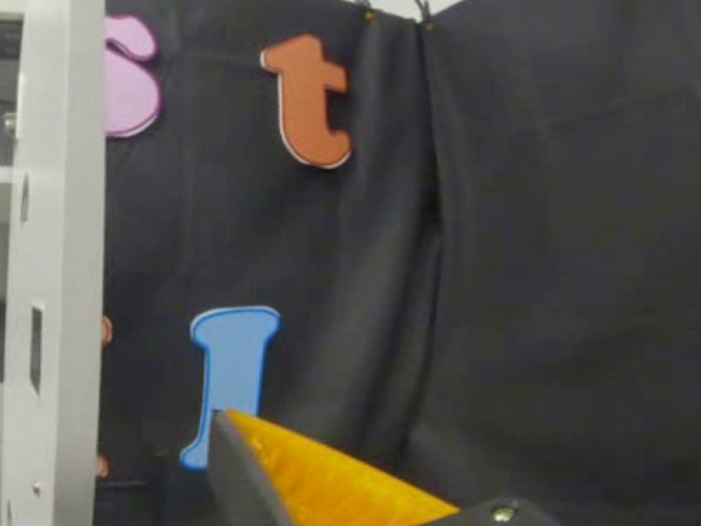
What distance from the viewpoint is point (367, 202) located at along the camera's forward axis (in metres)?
1.00

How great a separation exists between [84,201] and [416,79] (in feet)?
3.37

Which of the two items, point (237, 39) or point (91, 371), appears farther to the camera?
point (237, 39)

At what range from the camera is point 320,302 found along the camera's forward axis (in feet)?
3.14

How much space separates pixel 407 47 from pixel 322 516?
1.15 m

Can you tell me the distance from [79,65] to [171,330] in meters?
0.67

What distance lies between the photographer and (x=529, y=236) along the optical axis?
0.95 m

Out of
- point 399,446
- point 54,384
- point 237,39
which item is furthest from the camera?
point 399,446

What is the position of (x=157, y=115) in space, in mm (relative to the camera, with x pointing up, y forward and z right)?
(261, 801, -292)

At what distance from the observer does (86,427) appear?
17.8 centimetres

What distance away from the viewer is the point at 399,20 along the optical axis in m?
1.12

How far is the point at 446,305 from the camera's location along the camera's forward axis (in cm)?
104.8

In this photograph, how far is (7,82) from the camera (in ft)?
1.72

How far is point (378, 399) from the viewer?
1004mm

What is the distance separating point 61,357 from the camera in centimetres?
17.4

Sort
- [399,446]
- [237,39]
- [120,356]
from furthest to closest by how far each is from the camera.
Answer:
[399,446]
[237,39]
[120,356]

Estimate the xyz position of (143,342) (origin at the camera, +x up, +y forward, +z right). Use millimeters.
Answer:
(-137, 776, -297)

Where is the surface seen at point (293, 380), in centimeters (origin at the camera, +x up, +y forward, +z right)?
(-22.1, 93.3, -8.5)

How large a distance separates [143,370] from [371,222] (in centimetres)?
48.2

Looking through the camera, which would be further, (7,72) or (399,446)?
(399,446)

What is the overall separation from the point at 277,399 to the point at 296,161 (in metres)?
0.45

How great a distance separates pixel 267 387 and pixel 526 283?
1.564 feet

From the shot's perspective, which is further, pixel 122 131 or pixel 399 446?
pixel 399 446
